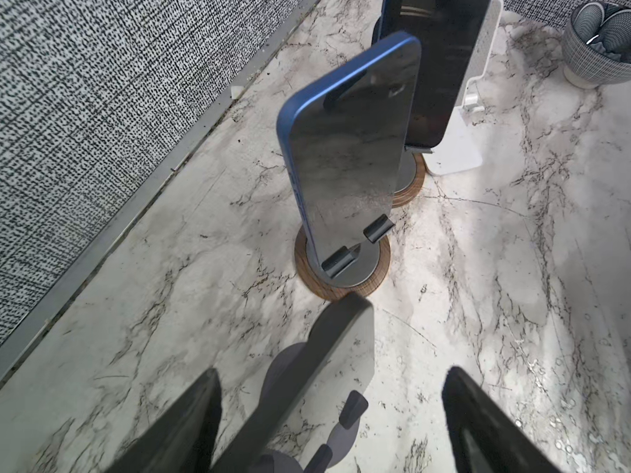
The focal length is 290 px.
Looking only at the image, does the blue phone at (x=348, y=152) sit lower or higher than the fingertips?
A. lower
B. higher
B.
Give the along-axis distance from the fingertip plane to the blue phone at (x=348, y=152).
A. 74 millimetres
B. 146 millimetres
A.
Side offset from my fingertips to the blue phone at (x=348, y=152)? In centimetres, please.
Right: 1.0 centimetres
